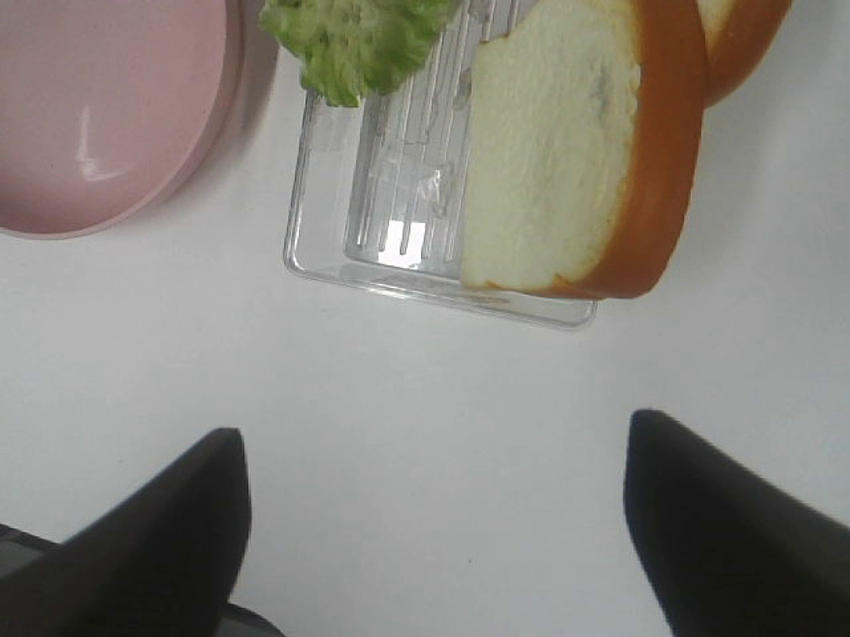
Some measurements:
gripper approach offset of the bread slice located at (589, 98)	10.1 cm
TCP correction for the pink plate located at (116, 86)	15.5 cm left / 4.9 cm up
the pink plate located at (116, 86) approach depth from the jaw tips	26.6 cm
